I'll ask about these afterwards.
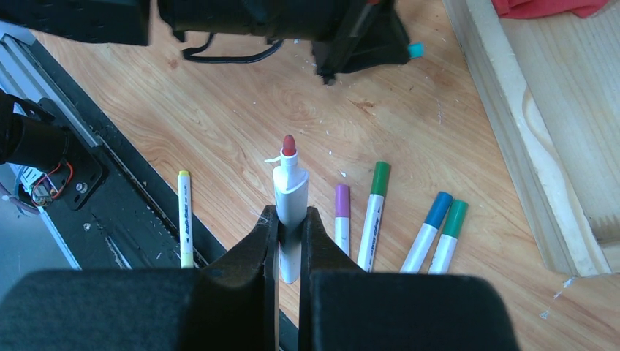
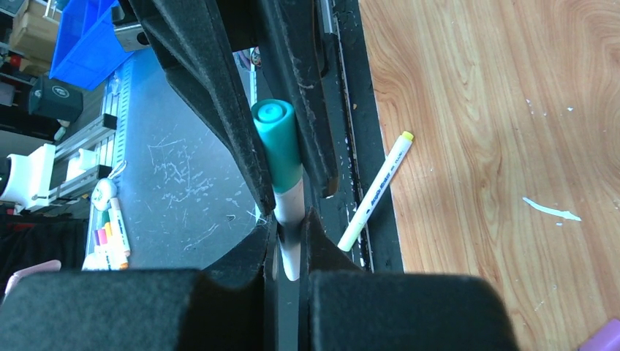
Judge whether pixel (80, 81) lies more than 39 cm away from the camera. Yes
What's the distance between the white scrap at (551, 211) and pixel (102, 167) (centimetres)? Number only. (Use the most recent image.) 67.9
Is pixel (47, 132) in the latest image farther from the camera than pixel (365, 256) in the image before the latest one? Yes
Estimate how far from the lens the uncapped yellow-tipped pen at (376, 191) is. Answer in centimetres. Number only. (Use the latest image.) 28.3
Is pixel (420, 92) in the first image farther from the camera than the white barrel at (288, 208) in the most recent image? Yes
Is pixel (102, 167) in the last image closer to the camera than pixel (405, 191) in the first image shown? No
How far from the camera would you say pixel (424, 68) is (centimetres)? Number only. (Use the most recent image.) 28.9
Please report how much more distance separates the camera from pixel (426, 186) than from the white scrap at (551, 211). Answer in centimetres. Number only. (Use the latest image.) 5.2
